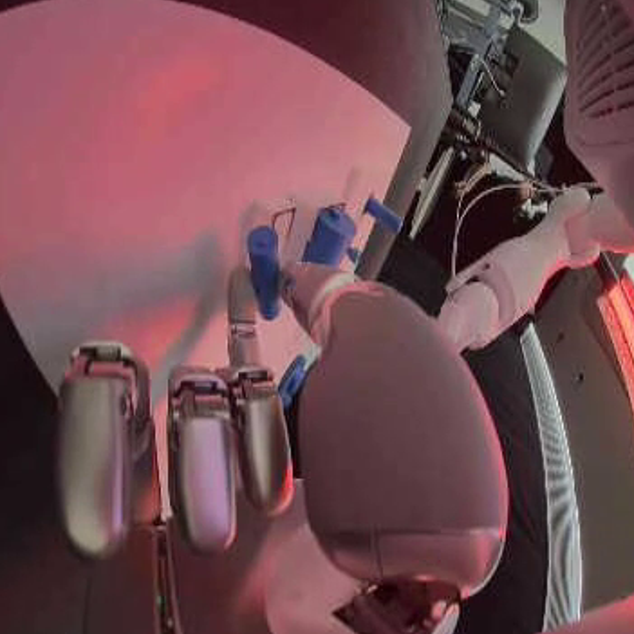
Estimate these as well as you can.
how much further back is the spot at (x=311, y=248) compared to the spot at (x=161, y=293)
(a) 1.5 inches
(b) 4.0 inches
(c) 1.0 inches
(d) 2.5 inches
(d) 2.5 inches
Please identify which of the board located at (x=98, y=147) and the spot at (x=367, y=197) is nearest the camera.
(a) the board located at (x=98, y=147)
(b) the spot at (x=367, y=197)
(a) the board located at (x=98, y=147)
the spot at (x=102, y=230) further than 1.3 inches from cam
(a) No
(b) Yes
(b) Yes
